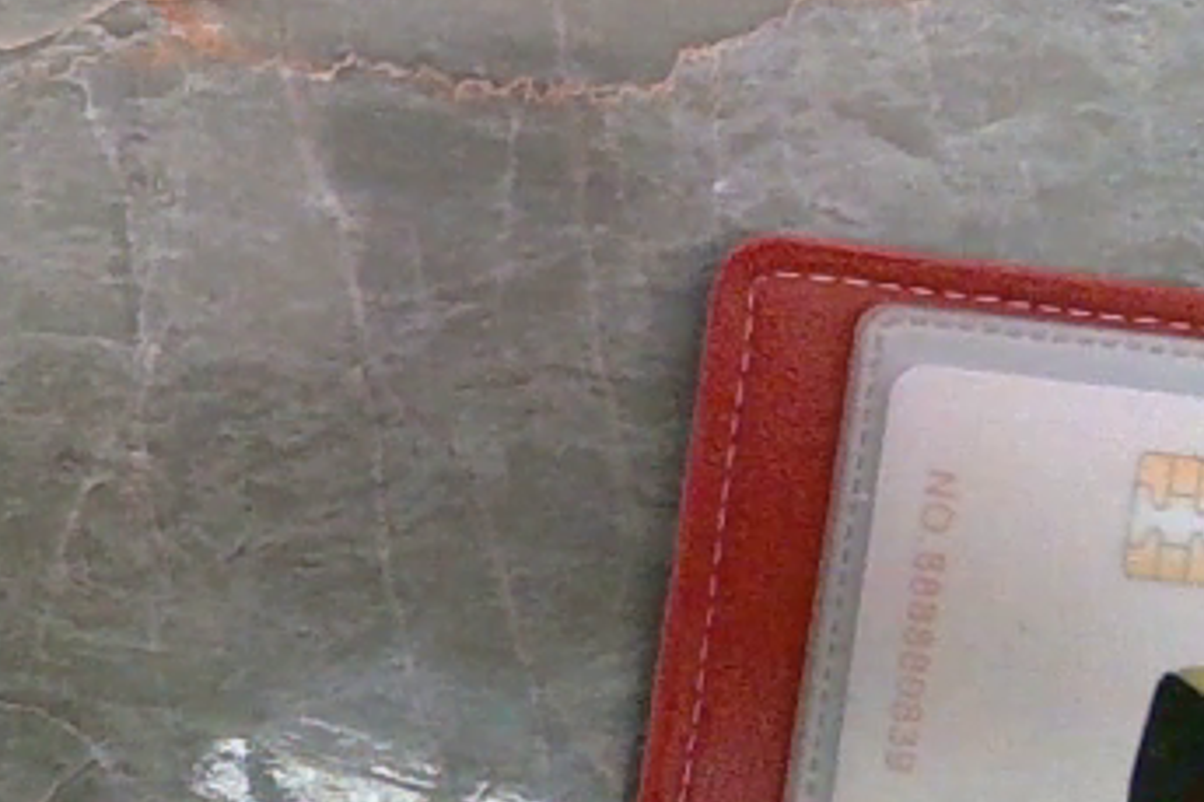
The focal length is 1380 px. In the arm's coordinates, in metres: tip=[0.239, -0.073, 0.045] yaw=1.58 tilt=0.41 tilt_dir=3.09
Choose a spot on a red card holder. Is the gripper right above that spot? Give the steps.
Red card holder: pixel (792, 302)
Where the gripper would land: (449, 583)
Error right in the image: about 0.031 m
Error up in the image: about 0.027 m
Image right, in the arm's axes = (cos(yaw), sin(yaw)) = (cos(1.58), sin(1.58)) = (-0.009, 1.000)
Image up, in the arm's axes = (-sin(yaw), cos(yaw)) = (-1.000, -0.009)
Move = error right * image right + error up * image up = 0.031 * (-0.009, 1.000) + 0.027 * (-1.000, -0.009) = (-0.027, 0.031) m
Goal = tip + move = (0.239, -0.073) + (-0.027, 0.031) = (0.212, -0.042) m
Distance to move = sqrt((-0.027)^2 + 0.031^2) = 0.041 m
Lined up (within 0.02 m)? 0.041 >= 0.02, so no
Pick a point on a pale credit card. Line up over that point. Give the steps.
Pale credit card: pixel (1072, 544)
Where the gripper would land: (449, 583)
Error right in the image: about 0.055 m
Error up in the image: about 0.006 m
Image right, in the arm's axes = (cos(yaw), sin(yaw)) = (cos(1.58), sin(1.58)) = (-0.009, 1.000)
Image up, in the arm's axes = (-sin(yaw), cos(yaw)) = (-1.000, -0.009)
Move = error right * image right + error up * image up = 0.055 * (-0.009, 1.000) + 0.006 * (-1.000, -0.009) = (-0.006, 0.055) m
Goal = tip + move = (0.239, -0.073) + (-0.006, 0.055) = (0.233, -0.018) m
Distance to move = sqrt((-0.006)^2 + 0.055^2) = 0.055 m
Lined up before the move (within 0.02 m)? 0.055 >= 0.02, so no
